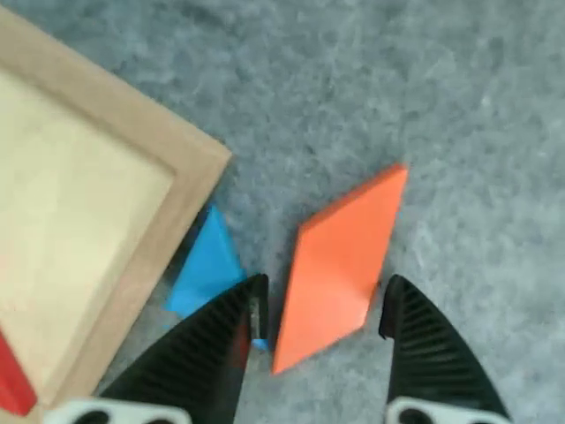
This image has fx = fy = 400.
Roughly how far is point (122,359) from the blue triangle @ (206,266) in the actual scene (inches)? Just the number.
2.0
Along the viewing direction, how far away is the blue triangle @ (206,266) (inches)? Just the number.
4.6
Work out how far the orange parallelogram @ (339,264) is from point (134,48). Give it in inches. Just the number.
3.2
